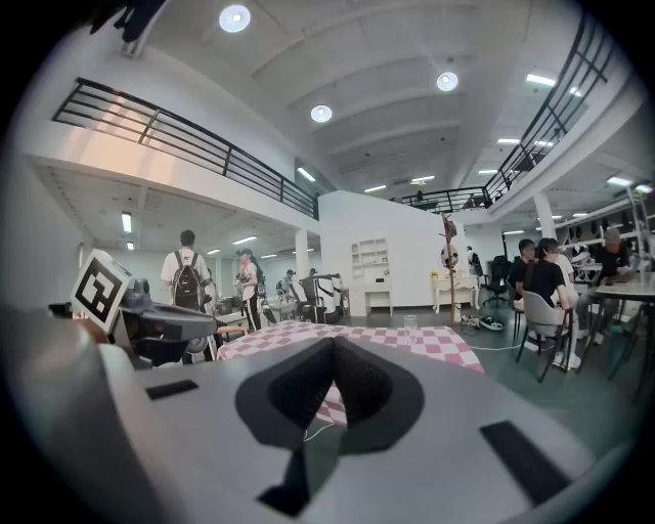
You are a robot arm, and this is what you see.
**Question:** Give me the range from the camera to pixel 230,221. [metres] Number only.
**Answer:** 3.15

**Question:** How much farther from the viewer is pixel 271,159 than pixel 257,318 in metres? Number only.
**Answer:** 1.23

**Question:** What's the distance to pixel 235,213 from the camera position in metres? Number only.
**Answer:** 3.08

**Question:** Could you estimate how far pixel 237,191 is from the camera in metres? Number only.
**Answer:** 2.38

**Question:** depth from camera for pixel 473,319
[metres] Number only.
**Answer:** 2.07

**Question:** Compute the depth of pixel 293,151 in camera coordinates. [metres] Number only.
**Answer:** 4.11

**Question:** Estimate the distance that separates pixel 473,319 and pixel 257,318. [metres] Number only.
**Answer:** 3.68

